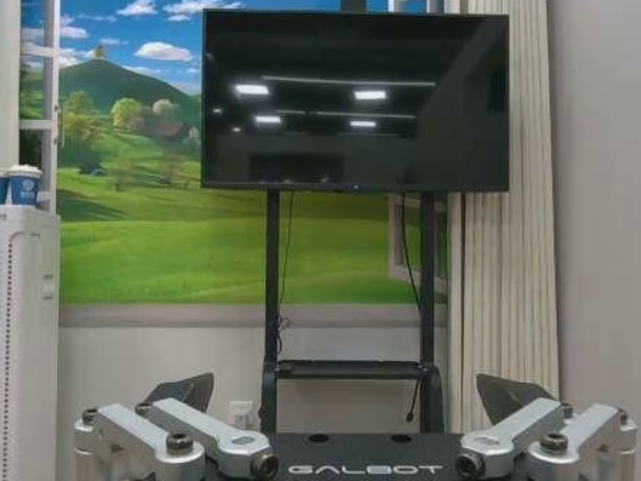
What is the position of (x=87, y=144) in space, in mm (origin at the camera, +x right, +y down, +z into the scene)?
(-811, -332, 1946)

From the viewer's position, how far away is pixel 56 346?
169.9 centimetres

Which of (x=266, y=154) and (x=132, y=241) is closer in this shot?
(x=266, y=154)

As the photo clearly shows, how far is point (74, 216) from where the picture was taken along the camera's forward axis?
1931 mm

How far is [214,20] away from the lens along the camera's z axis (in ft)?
5.74

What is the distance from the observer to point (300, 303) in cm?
197.1

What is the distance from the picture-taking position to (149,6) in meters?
1.99

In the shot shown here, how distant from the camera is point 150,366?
192.6cm

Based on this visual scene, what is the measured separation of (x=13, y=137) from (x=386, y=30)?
4.173 feet

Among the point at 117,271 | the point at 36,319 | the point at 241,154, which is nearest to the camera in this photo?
the point at 36,319

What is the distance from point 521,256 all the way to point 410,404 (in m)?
0.65

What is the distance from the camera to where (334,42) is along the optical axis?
5.801 ft

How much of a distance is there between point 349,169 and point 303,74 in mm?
328

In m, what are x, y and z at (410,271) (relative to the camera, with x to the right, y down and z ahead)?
(0.321, 0.114, 2.000)

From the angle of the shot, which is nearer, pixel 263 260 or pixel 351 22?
pixel 351 22

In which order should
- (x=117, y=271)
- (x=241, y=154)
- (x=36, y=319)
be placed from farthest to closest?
(x=117, y=271) → (x=241, y=154) → (x=36, y=319)

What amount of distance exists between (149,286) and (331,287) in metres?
0.64

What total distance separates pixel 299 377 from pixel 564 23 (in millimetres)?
1477

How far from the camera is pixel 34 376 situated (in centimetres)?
153.6

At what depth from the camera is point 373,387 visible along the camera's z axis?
6.478 ft

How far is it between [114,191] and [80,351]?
22.35 inches

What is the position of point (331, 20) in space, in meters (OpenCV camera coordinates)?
(0.036, -0.690, 1.771)

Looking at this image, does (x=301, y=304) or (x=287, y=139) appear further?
(x=301, y=304)
